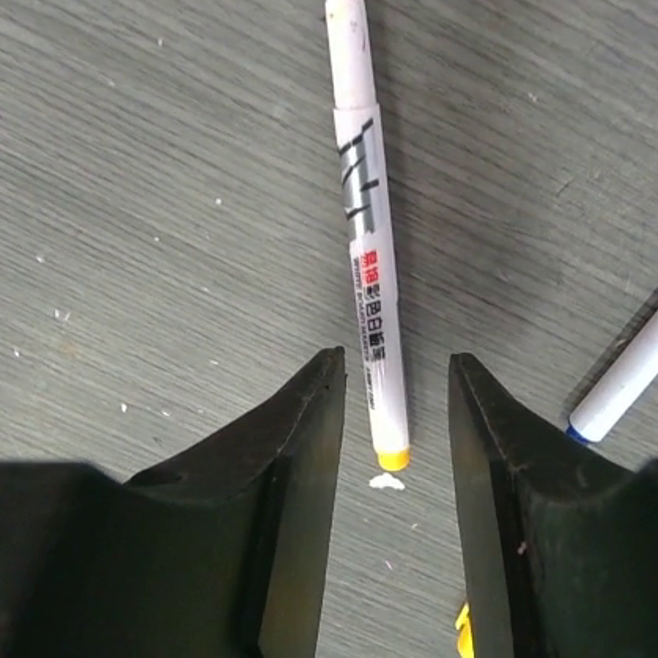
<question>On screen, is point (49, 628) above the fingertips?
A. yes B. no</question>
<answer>B.</answer>
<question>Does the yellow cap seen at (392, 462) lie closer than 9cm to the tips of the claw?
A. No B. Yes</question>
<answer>B.</answer>
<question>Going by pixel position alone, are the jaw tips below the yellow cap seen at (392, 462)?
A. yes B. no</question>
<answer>B.</answer>
